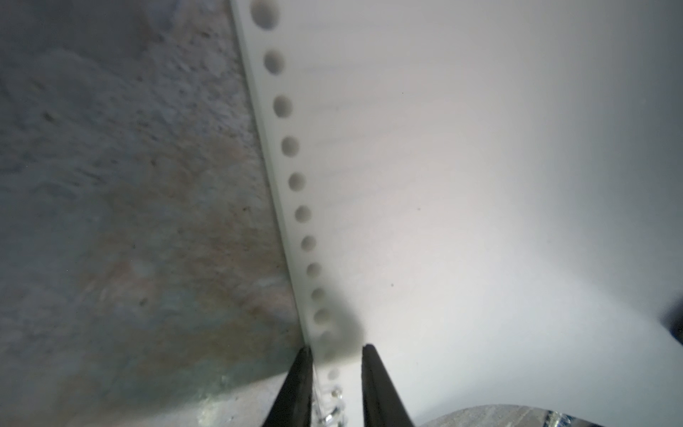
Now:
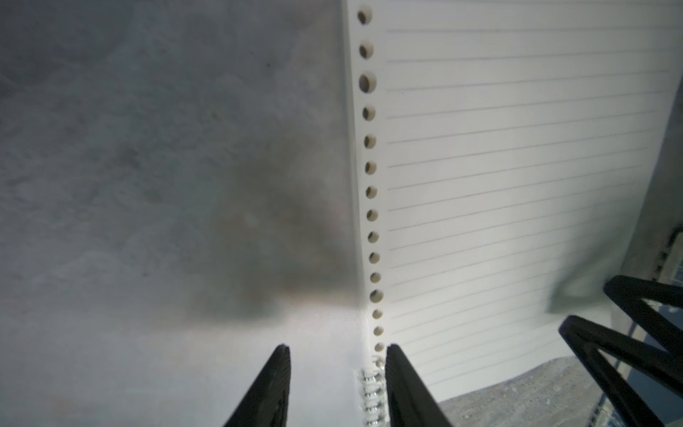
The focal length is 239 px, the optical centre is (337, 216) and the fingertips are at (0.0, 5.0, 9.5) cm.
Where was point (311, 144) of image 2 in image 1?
[220, 154]
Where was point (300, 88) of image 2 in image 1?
[194, 75]
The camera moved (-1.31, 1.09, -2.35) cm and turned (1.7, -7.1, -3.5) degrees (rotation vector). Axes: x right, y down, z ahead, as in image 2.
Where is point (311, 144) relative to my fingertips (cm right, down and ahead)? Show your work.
Same point in image 1: (220, 154)
Lens distortion: small
Corrected for the turn = (220, 154) rotated by (-1.7, 7.1, 3.5) degrees = (259, 159)
Parallax in x = 259 - 311 = -52 px
Pixels from centre = 259 - 337 = -78 px
Depth = (focal length × move right - pixels from centre × move ahead) / parallax = (239 × (-1.31) - (-78) × (-2.35)) / (-52) = (-313.09 - 183.3) / (-52) = -496.39 / (-52) = 9.5 cm
Right of the camera ≈ -1.1 cm
Down from the camera ≈ -2.7 cm
From the fingertips = (right, down, depth) - fingertips = (-1.1, -2.7, 9.5) - (0.0, 5.0, 9.5) = (-1.1, -7.7, 0.0) cm
Would the fingertips close on that exact spot? no
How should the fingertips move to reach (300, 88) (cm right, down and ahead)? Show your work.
Same point in image 1: (194, 75)
Lens distortion: small
Corrected for the turn = (194, 75) rotated by (-1.7, 7.1, 3.5) degrees = (241, 85)
Parallax in x = 241 - 300 = -59 px
Pixels from centre = 241 - 337 = -96 px
Depth = (focal length × move right - pixels from centre × move ahead) / parallax = (239 × (-1.31) - (-96) × (-2.35)) / (-59) = (-313.09 - 225.6) / (-59) = -538.69 / (-59) = 9.1 cm
Right of the camera ≈ -1.4 cm
Down from the camera ≈ -4.6 cm
From the fingertips = (right, down, depth) - fingertips = (-1.4, -4.6, 9.1) - (0.0, 5.0, 9.5) = (-1.4, -9.6, -0.4) cm
Would the fingertips close on that exact spot? no
